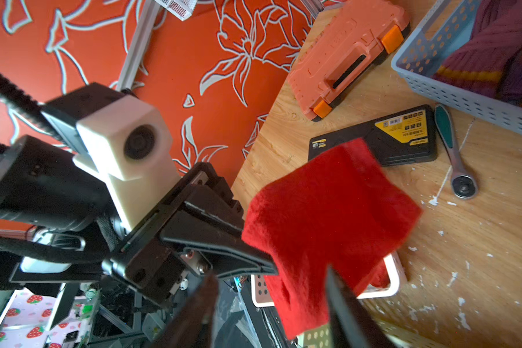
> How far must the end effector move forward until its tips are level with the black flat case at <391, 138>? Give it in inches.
11.0 in
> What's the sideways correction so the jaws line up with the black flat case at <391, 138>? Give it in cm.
right 21.4 cm
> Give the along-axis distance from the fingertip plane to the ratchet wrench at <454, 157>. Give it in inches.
8.3 in
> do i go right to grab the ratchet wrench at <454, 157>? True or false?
true
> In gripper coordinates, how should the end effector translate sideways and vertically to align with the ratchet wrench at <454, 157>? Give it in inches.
right 10.8 in / down 1.1 in
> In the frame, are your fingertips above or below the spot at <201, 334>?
above
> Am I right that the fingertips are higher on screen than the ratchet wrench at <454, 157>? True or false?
false
